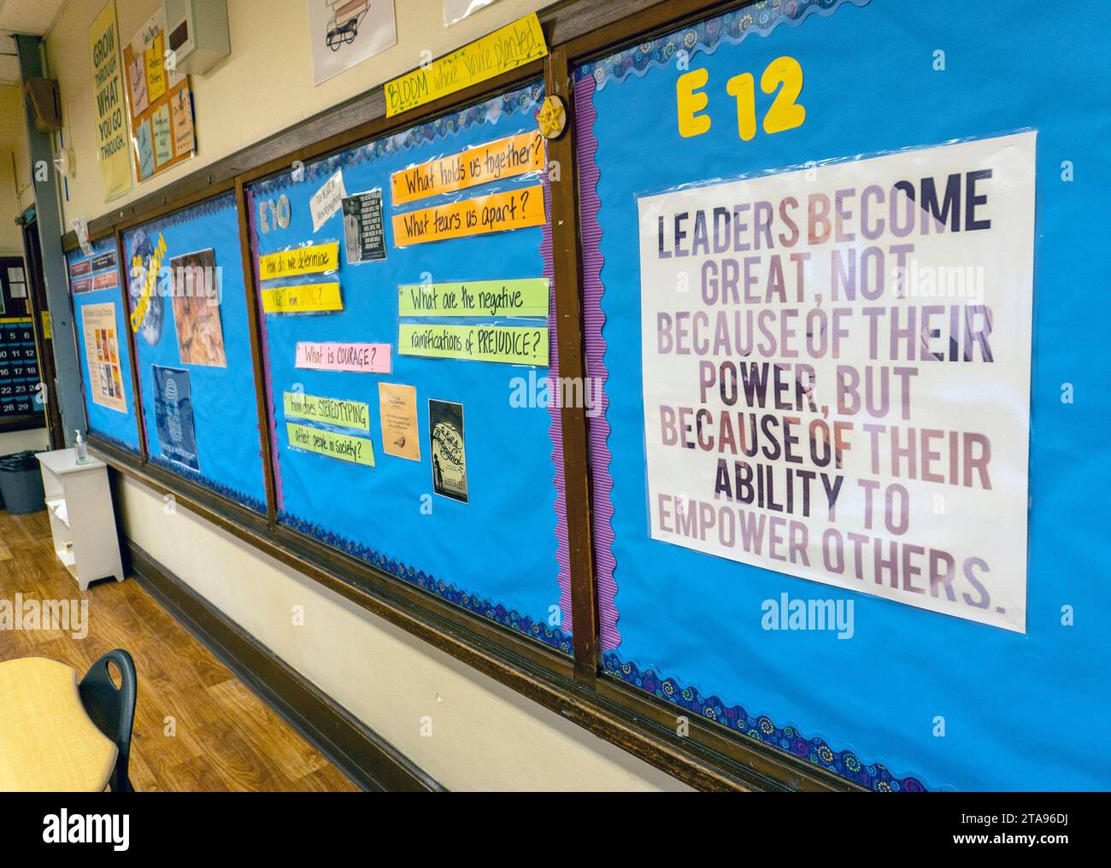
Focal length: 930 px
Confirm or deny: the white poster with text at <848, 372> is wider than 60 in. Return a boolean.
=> False
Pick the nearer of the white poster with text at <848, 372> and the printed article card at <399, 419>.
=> Going with the white poster with text.
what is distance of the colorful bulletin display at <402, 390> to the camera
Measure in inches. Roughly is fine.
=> Approximately 106 in.
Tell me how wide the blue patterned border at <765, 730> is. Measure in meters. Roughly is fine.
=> I'd put it at 0.05 m.
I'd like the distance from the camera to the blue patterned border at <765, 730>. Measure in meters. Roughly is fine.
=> It's about 1.89 m away.
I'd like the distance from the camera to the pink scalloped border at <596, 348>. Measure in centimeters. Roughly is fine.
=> It's about 207 cm away.
